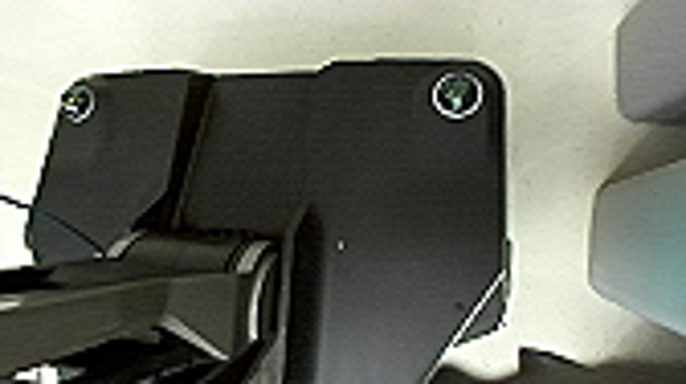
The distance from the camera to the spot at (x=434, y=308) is 38.9 centimeters.
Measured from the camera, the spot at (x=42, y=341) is 21.3 centimeters away.
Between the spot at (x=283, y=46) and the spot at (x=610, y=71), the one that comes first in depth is the spot at (x=610, y=71).
